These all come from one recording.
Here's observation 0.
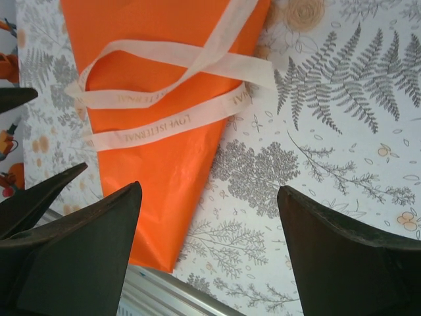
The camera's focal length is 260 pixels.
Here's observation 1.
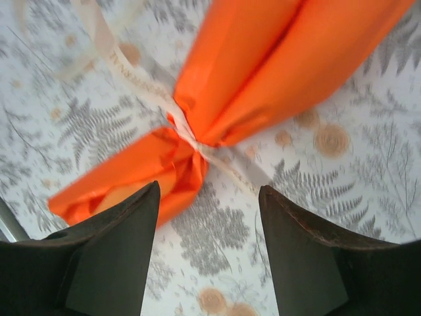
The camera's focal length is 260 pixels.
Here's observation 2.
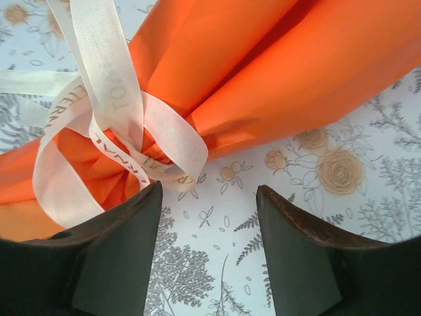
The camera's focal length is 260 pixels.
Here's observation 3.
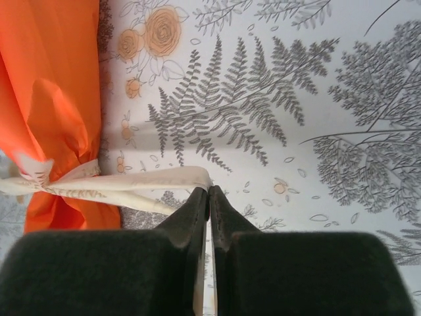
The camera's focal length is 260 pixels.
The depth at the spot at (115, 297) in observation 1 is 3.3 in.
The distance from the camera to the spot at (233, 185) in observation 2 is 9.0 in.
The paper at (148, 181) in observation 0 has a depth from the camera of 13.9 in.
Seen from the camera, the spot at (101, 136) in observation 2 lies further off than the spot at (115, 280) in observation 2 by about 2.8 in.
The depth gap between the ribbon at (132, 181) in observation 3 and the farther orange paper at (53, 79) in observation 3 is 1.7 in.
